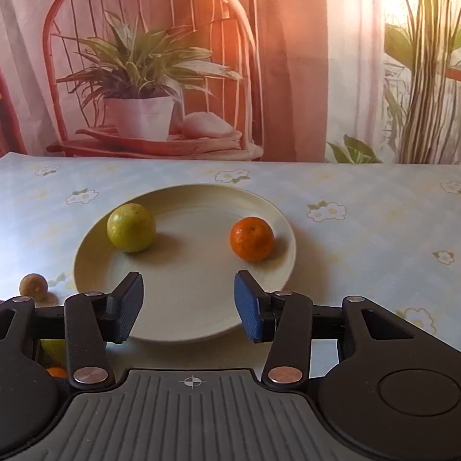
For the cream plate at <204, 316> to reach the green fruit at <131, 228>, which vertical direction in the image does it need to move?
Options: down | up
up

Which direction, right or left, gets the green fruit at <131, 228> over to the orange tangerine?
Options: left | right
right

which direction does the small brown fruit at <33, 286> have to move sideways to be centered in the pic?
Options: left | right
right

